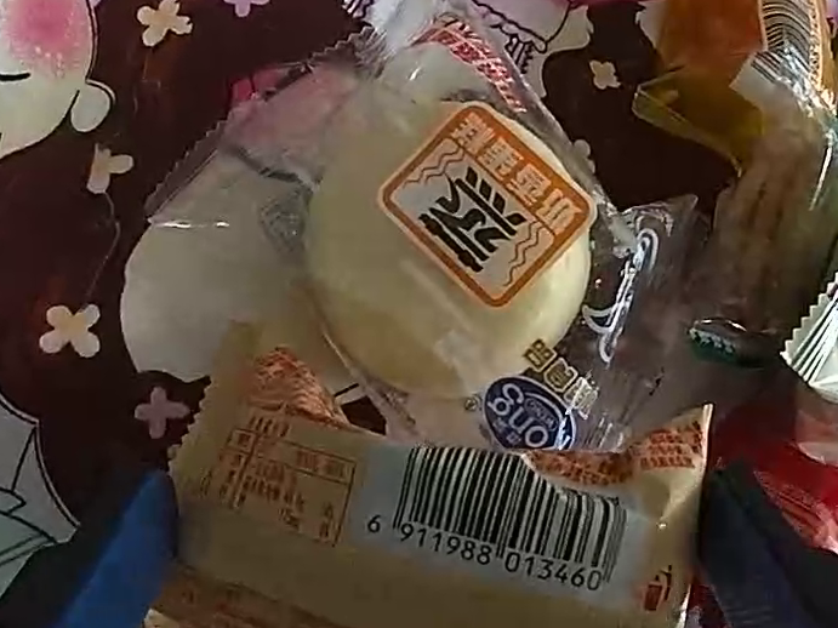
Would the orange label @ (x=477, y=198) make it through a 0.05 m-wide passage?
(A) No (B) Yes
Answer:
B
